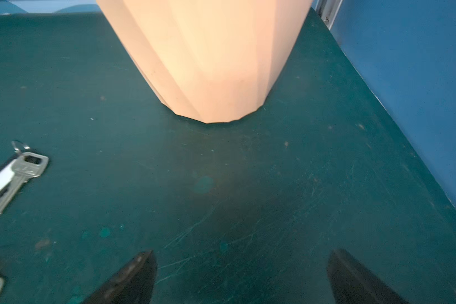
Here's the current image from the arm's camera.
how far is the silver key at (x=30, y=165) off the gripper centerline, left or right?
0.204 m to the left.
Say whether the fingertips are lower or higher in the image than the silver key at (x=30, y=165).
Lower.
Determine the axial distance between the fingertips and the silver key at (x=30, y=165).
0.094 m.
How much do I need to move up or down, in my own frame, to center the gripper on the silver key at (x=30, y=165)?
0.004 m up.
